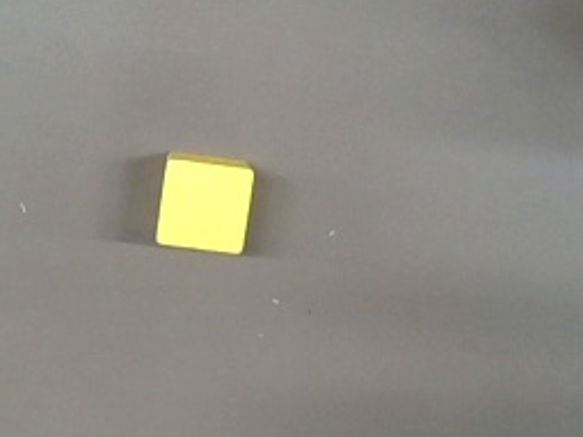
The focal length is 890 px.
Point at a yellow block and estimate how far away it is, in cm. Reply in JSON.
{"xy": [206, 191], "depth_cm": 50.0}
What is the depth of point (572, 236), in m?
0.561
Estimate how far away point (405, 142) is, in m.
0.546
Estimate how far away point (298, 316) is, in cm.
56.6
